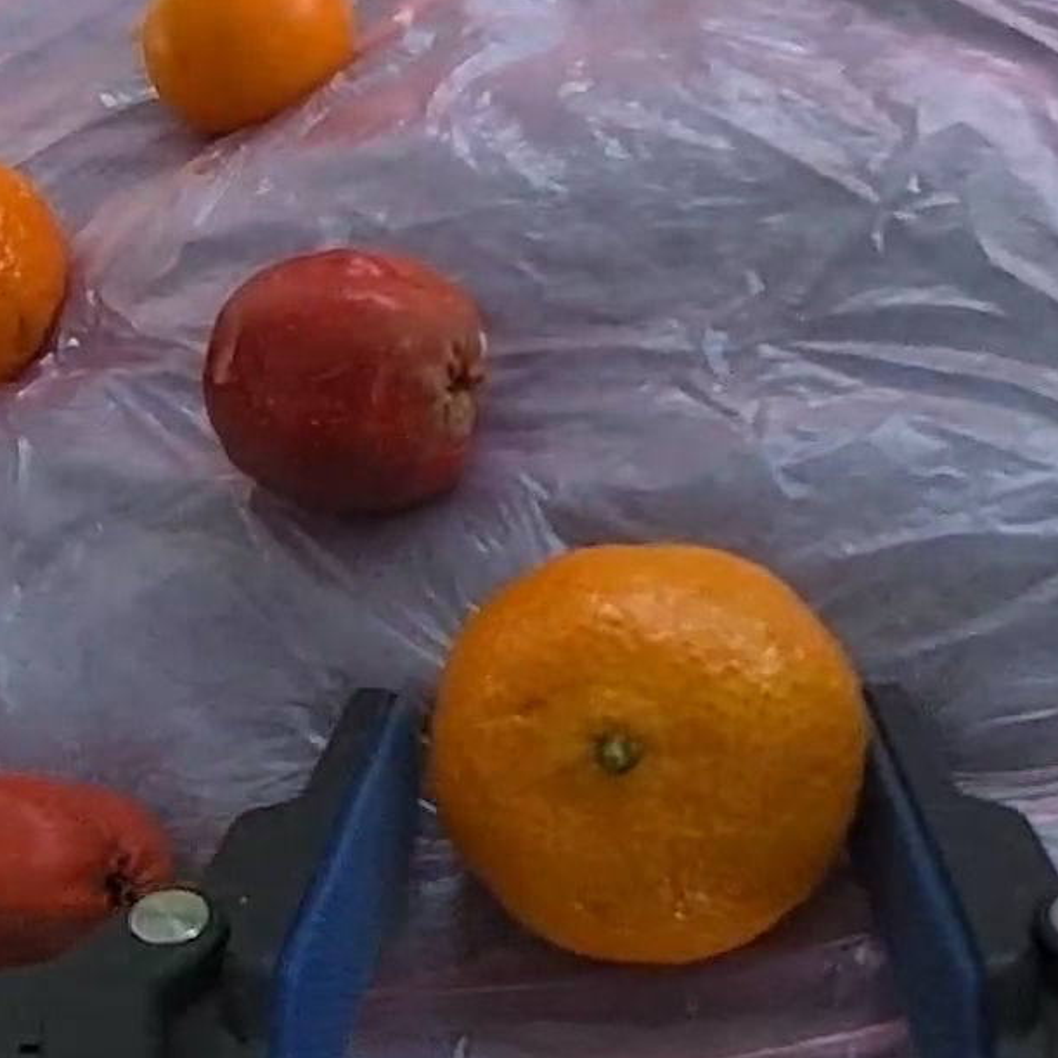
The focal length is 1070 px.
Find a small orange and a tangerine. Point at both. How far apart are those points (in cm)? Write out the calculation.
Small orange: pixel (653, 731), depth ≈ 9.3 cm
Tangerine: pixel (248, 21), depth ≈ 17.6 cm
Gap in the image plane ≈ 12.4 cm
Depth gap = 17.6 - 9.3 = 8.3 cm
Straight-line distance = sqrt(gap in the image plane^2 + depth gap^2) = sqrt(12.4^2 + 8.3^2) = 14.9 cm
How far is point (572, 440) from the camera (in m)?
0.14
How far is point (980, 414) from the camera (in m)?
0.13
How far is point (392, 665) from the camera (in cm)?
12.3
